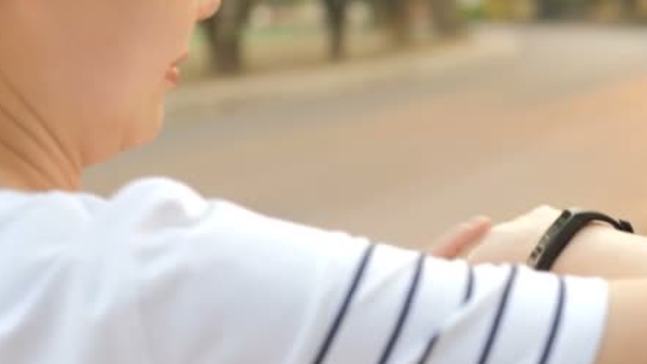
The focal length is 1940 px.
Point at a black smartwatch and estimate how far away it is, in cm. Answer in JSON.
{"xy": [567, 235], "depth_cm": 102.0}
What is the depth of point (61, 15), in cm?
97.6
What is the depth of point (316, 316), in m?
0.946
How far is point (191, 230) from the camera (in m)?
0.950
